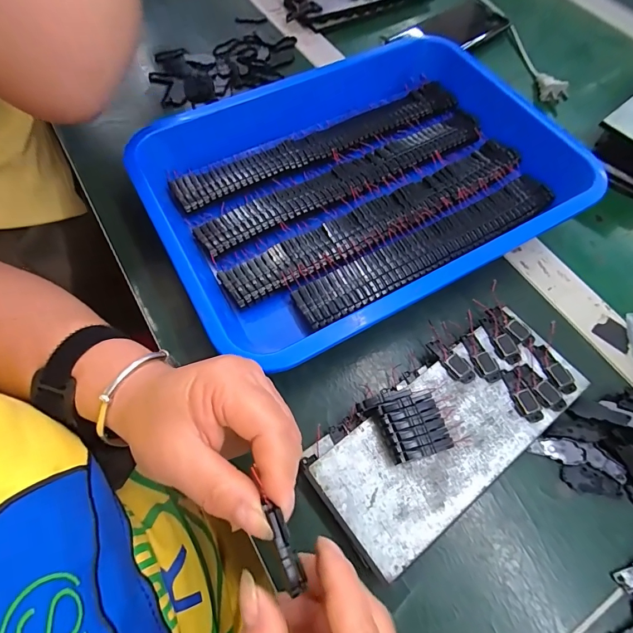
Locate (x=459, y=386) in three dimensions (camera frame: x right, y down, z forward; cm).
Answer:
(10.3, 5.0, 27.9)

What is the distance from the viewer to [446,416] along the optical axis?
0.877 ft

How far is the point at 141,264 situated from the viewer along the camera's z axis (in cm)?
35.5

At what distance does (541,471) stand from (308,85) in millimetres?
396

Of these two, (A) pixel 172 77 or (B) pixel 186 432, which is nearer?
(B) pixel 186 432

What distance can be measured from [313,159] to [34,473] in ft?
1.069

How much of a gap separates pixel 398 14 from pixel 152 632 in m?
0.691

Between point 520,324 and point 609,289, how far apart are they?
0.109m

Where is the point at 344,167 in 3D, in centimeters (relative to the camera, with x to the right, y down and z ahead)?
(2.7, -14.3, 37.4)

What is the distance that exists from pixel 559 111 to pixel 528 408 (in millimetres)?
380

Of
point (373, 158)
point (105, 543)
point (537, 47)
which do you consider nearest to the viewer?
point (105, 543)

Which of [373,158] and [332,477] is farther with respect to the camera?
[373,158]

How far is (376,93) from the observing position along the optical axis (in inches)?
16.91

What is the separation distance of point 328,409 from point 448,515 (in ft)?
0.336

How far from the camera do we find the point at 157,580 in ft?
0.725

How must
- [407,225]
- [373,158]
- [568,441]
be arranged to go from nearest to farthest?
1. [568,441]
2. [407,225]
3. [373,158]

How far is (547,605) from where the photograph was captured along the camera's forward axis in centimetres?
23.8

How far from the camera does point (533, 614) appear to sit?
23.5cm

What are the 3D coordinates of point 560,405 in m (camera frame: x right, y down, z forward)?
(0.171, 0.063, 0.272)

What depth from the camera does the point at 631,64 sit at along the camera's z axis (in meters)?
0.492

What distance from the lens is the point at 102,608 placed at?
0.606ft

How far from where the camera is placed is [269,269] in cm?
32.1

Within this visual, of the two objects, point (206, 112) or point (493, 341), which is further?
point (206, 112)
